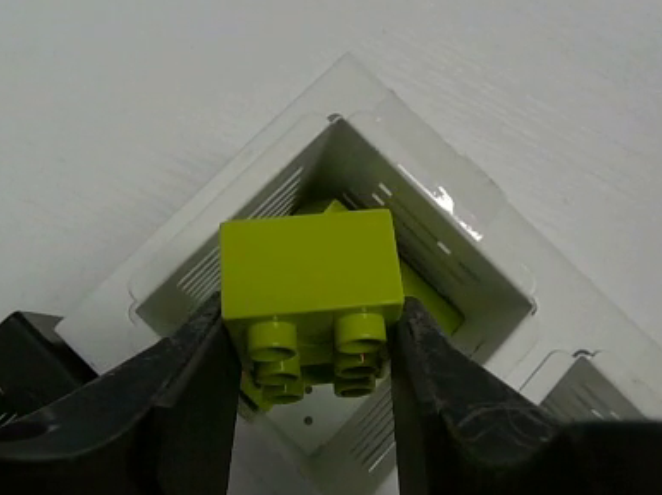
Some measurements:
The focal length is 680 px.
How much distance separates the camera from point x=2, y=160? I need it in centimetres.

~29.9 cm

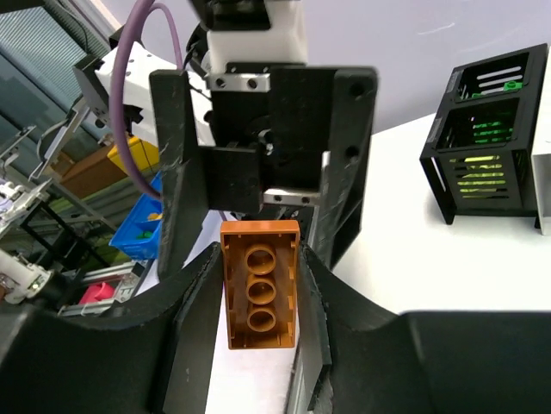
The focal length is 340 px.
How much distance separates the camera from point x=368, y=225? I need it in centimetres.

~55.5 cm

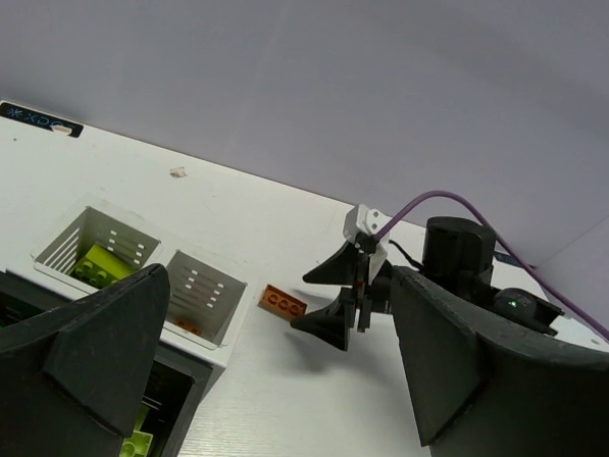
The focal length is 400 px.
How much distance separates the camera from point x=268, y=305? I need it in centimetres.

~53.9 cm

